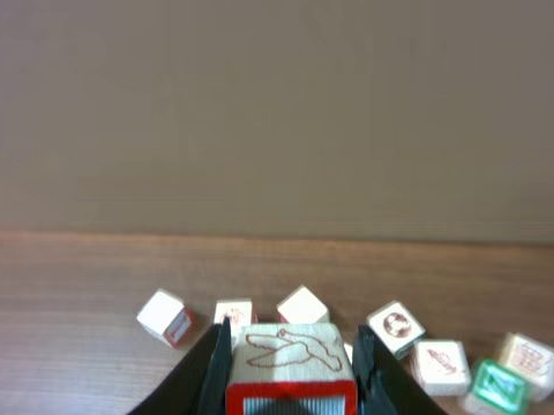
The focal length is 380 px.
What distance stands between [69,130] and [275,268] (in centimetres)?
22.6

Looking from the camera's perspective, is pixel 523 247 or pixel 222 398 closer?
pixel 222 398

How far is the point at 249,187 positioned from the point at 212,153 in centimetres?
4.8

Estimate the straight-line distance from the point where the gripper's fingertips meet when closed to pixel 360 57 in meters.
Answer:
0.205

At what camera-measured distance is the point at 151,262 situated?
40.7 centimetres

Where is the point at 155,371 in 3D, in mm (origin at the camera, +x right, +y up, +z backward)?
(-103, -140, -323)

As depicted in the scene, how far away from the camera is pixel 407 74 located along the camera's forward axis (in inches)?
9.66

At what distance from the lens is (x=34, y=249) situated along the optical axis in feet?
1.446

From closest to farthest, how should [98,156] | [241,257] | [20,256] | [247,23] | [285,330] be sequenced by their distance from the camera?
1. [285,330]
2. [247,23]
3. [98,156]
4. [241,257]
5. [20,256]

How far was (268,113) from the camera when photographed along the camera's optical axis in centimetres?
28.8

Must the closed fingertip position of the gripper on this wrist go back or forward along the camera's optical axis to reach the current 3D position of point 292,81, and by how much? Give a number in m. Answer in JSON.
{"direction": "forward", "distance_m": 0.170}

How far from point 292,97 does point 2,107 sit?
250 mm

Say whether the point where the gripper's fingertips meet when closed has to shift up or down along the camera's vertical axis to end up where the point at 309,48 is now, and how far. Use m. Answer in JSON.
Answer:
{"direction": "up", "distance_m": 0.139}

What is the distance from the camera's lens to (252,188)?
35.4 cm

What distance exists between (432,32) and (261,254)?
0.845 ft

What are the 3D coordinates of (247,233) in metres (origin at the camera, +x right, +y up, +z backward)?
(-0.031, -0.028, -0.411)

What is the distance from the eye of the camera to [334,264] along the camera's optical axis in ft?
1.228

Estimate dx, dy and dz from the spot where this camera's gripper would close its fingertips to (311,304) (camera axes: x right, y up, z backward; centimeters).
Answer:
(2.4, -4.7, -21.8)

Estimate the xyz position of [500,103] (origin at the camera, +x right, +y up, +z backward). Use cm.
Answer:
(15.4, 7.2, -25.0)

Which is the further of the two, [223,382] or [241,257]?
[241,257]

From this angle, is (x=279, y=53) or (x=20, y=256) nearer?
(x=279, y=53)

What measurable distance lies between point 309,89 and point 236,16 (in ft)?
0.224

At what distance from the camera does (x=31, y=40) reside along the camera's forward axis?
27.4cm

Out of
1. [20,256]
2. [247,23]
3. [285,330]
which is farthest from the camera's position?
[20,256]

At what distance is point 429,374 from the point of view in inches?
10.33

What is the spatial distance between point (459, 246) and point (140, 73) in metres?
0.329

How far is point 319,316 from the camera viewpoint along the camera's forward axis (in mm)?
305
